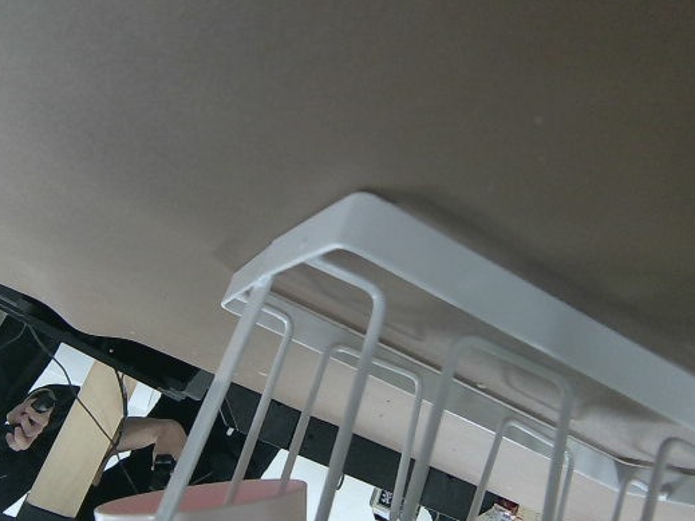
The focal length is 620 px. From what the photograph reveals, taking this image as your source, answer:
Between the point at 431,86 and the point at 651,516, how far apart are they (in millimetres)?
160

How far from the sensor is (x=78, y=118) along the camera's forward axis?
0.542 feet

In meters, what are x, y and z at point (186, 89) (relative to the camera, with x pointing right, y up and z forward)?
(-0.034, 0.036, 0.131)

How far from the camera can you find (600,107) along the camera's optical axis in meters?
0.092

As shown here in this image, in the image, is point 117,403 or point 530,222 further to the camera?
point 117,403

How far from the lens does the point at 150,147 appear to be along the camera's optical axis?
6.52 inches

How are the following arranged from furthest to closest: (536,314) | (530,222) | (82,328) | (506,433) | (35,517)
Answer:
(35,517) → (82,328) → (506,433) → (536,314) → (530,222)

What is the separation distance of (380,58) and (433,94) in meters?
0.010

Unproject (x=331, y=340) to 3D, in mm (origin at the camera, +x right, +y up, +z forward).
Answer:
(-7, -34, 264)

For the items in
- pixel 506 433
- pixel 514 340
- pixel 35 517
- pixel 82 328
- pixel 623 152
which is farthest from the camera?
pixel 35 517

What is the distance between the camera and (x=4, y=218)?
319mm

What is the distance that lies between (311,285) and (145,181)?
71mm

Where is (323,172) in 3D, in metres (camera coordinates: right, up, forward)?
(-0.006, 0.020, 0.143)

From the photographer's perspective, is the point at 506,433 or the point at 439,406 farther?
the point at 506,433

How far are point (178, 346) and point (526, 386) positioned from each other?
1.254 feet

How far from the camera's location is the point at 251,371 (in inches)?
21.19

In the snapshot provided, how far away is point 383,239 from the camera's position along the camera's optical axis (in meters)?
0.139

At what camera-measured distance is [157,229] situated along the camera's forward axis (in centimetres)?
23.5

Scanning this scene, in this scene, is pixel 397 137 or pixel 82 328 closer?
pixel 397 137

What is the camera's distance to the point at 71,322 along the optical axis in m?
0.636

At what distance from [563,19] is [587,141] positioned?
25 millimetres

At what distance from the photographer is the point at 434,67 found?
9.7cm

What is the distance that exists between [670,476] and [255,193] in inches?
9.70
